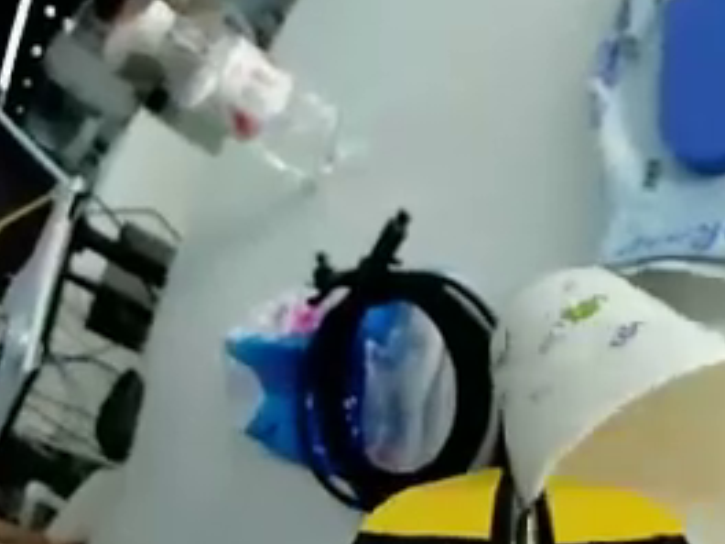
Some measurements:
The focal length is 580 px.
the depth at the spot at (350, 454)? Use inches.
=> 9 in
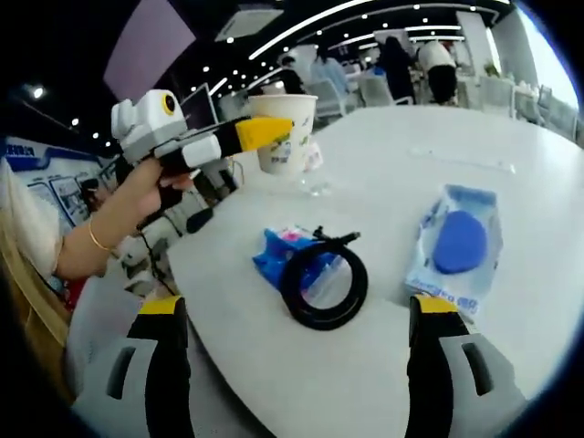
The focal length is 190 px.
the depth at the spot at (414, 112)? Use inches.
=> 25 in
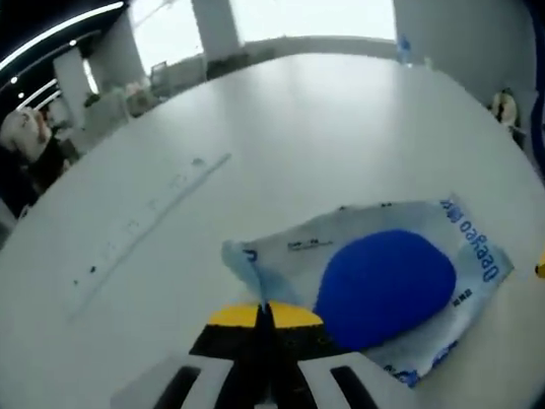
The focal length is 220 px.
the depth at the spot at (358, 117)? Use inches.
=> 13 in
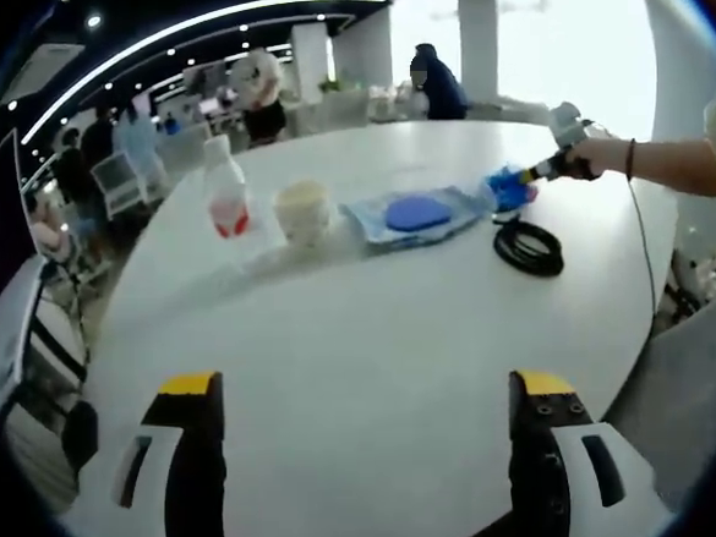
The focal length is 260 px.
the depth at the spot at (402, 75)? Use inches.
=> 132 in
